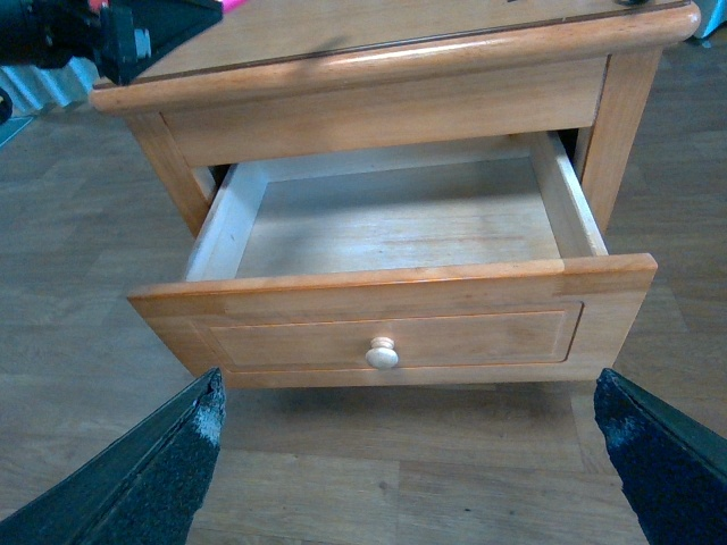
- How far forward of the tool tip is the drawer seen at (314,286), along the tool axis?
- 7.4 in
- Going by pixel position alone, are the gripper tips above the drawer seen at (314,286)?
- no
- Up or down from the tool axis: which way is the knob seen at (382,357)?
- down
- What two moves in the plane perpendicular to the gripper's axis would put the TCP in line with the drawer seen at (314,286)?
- 1.7 in left, then 3.5 in down
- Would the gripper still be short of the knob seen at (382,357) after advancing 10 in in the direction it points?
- no
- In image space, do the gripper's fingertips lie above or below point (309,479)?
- above
